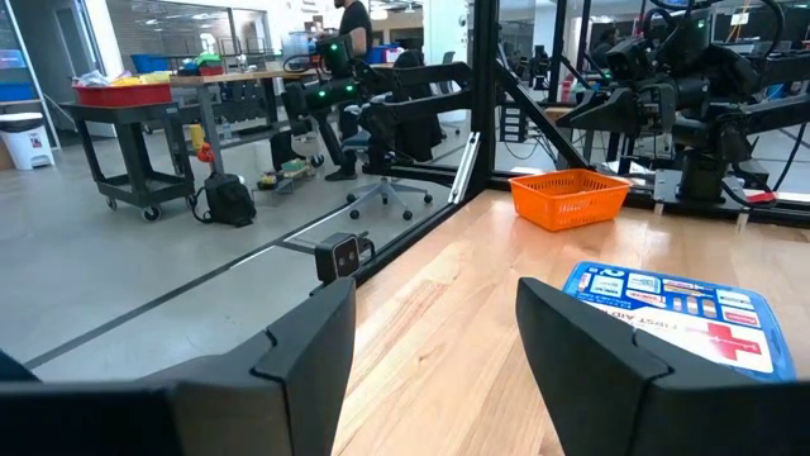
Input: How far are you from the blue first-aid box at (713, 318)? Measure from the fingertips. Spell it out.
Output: thirty-two centimetres
